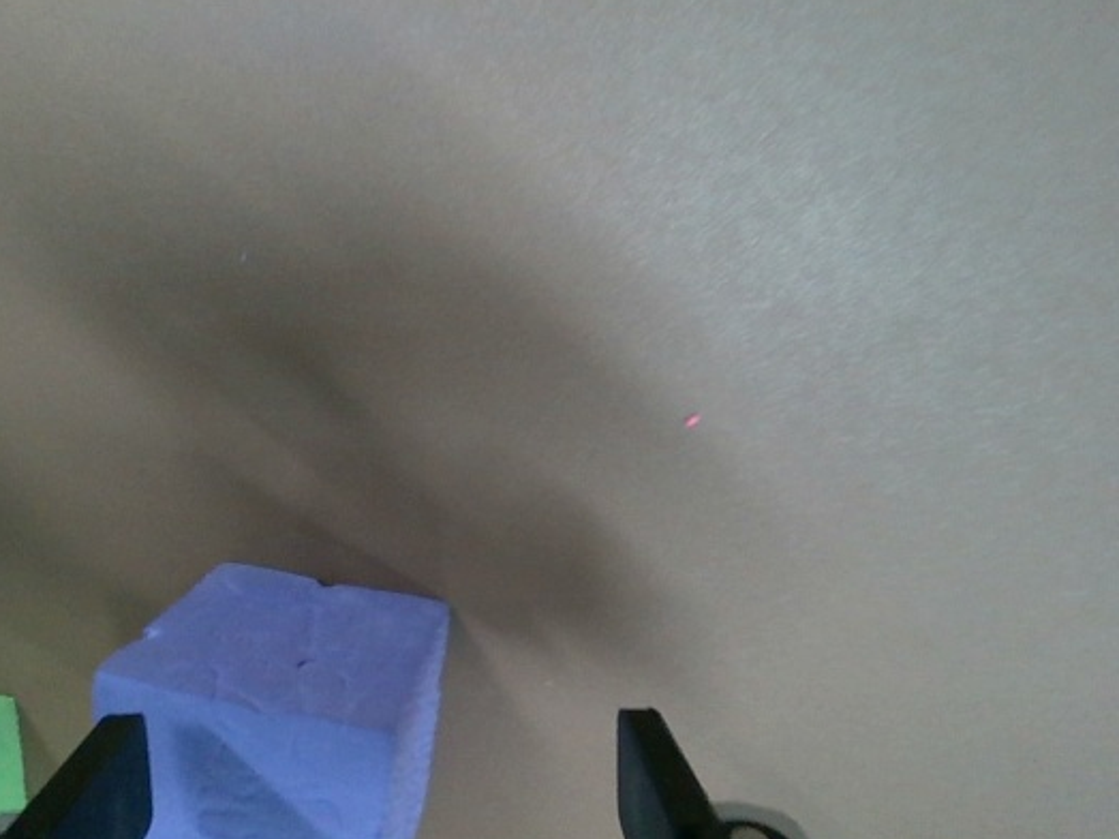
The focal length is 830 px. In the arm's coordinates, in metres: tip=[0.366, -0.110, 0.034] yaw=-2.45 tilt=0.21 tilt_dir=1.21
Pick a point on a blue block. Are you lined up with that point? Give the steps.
Blue block: at (285, 692)
Spot straight below the gripper: (384, 724)
Offset right in the picture ≈ -0.017 m
Offset up in the picture ≈ 0.010 m
Picture right, in the arm's axes = (cos(yaw), sin(yaw)) = (cos(-2.45), sin(-2.45)) = (-0.770, -0.638)
Picture up, in the arm's axes = (-sin(yaw), cos(yaw)) = (0.638, -0.770)
Move = offset right * picture right + offset up * picture up = -0.017 * (-0.770, -0.638) + 0.010 * (0.638, -0.770) = (0.019, 0.003) m
New position = tip + move = (0.366, -0.110) + (0.019, 0.003) = (0.385, -0.107) m
Length of the move = sqrt(0.019^2 + 0.003^2) = 0.019 m
Lined up (within 0.02 m)? 0.019 < 0.02, so yes
